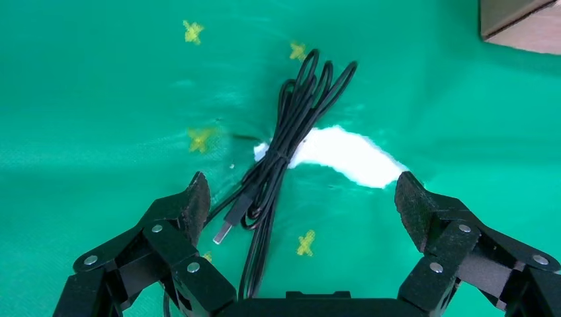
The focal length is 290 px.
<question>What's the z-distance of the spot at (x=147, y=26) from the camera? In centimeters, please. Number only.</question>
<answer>16.8</answer>
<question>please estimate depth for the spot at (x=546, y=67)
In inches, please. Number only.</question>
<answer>8.5</answer>
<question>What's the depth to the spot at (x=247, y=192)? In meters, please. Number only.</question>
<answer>0.165</answer>
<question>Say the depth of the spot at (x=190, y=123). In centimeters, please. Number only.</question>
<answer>17.0</answer>
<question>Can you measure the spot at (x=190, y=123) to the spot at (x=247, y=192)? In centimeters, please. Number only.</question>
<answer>5.3</answer>
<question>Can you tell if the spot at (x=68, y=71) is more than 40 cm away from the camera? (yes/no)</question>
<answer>no</answer>
